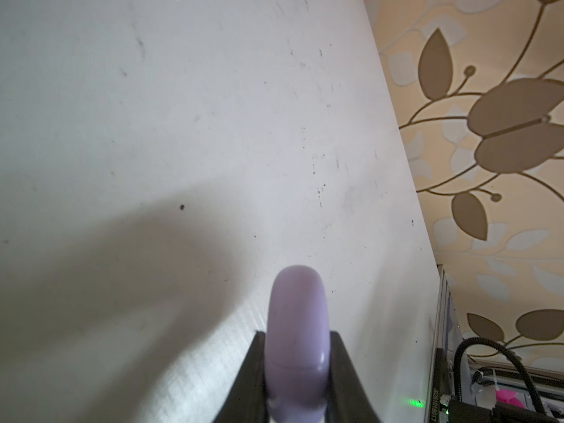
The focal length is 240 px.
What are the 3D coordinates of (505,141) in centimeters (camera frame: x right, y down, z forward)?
(41.0, -12.0, 40.5)

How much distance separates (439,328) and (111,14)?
1.844ft

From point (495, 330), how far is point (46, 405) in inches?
29.86

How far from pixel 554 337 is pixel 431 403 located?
394mm

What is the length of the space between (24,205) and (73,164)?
0.018 metres

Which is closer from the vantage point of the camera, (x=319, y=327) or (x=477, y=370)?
(x=319, y=327)

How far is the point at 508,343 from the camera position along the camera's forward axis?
1.705ft

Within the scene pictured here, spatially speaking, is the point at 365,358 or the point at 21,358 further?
the point at 365,358

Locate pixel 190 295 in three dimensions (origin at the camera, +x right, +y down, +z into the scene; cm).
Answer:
(-4.0, 3.5, 10.9)

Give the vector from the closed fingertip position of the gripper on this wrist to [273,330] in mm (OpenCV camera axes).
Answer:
(-9, -14, -17)

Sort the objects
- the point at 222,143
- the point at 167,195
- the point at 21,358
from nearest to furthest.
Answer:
1. the point at 21,358
2. the point at 167,195
3. the point at 222,143

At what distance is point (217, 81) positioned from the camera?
14.0 centimetres

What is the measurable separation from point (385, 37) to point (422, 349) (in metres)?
0.527

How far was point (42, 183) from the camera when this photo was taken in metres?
0.082

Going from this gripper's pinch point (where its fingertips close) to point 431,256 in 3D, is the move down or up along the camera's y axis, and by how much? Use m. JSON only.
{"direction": "down", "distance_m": 0.036}

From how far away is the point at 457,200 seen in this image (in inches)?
18.93

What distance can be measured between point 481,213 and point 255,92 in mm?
532

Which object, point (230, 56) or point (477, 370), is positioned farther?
point (477, 370)

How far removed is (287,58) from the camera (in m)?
0.196

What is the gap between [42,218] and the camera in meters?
0.080

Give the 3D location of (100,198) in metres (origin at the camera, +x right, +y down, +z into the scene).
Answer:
(-0.066, -0.005, 0.092)

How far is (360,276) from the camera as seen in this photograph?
9.03 inches

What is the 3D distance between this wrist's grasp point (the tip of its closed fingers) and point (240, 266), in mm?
51

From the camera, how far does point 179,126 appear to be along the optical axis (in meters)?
0.119

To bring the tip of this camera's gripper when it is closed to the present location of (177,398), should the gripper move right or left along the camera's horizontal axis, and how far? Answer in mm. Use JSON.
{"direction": "left", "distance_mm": 49}

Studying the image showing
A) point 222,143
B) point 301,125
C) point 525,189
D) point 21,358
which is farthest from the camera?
point 525,189

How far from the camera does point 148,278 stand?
0.323 ft
